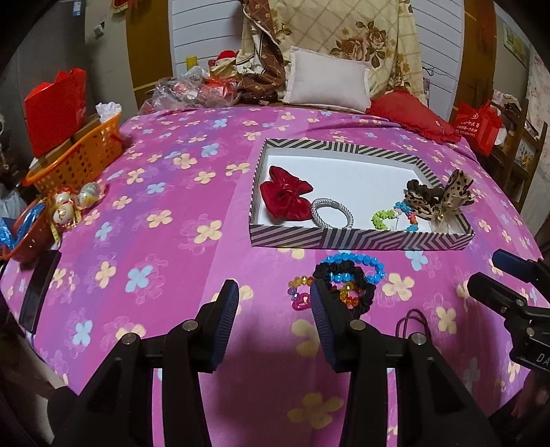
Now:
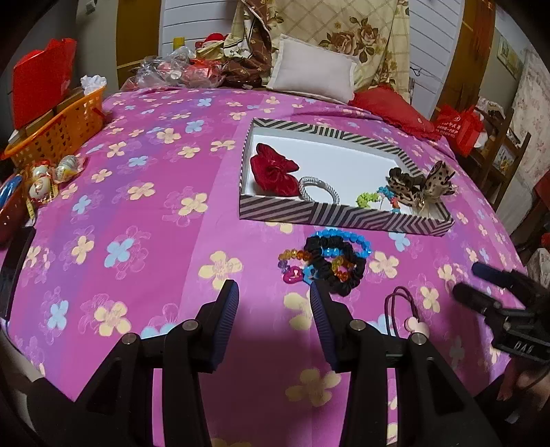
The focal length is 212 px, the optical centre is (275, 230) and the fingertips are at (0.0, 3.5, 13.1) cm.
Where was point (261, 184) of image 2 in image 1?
[272, 211]
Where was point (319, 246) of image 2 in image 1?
[328, 273]
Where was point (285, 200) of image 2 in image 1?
[295, 228]
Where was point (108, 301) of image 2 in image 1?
[129, 323]
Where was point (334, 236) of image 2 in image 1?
[345, 261]
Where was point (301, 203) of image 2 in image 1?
[311, 229]
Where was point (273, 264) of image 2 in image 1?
[282, 291]
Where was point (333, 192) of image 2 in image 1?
[347, 212]
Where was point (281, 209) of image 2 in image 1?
[291, 236]
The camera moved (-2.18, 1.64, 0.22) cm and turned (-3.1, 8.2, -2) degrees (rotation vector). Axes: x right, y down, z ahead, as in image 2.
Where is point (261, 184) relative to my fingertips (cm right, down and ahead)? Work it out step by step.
In image 1: (272, 211)
Lens distortion: small
Corrected for the turn = (272, 211) rotated by (3.1, -8.2, 2) degrees = (242, 198)
Shift in x = 242 − 261 = -19 px
Pixels from centre = 242 − 275 = -33 px
Depth = (focal length × move right − pixels from centre × move ahead) ÷ shift = (212 × (-2.18) − (-33) × 0.22) ÷ (-19) = (-462.16 − (-7.26)) ÷ (-19) = -454.9 ÷ (-19) = 23.9 cm
Right of the camera = (x − centre x) × depth ÷ focal length = (261 − 275) × 23.9 ÷ 212 = -1.6 cm
Down from the camera = (y − centre y) × depth ÷ focal length = (184 − 230) × 23.9 ÷ 212 = -5.2 cm
From the fingertips = (right, down, depth) − fingertips = (-1.6, -5.2, 23.9) − (0.0, 3.5, 13.1) = (-1.6, -8.7, 10.8) cm
Between the fingers? no
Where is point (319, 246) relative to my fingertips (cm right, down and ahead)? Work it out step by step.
In image 1: (328, 273)
Lens distortion: small
Corrected for the turn = (328, 273) rotated by (3.1, -8.2, 2) degrees = (295, 262)
Shift in x = 295 − 319 = -24 px
Pixels from centre = 295 − 275 = 20 px
Depth = (focal length × move right − pixels from centre × move ahead) ÷ shift = (212 × (-2.18) − 20 × 0.22) ÷ (-24) = (-462.16 − 4.4) ÷ (-24) = -466.56 ÷ (-24) = 19.4 cm
Right of the camera ≈ 4.2 cm
Down from the camera ≈ 1.4 cm
From the fingertips = (right, down, depth) − fingertips = (4.2, 1.4, 19.4) − (0.0, 3.5, 13.1) = (4.2, -2.1, 6.3) cm
Between the fingers? no
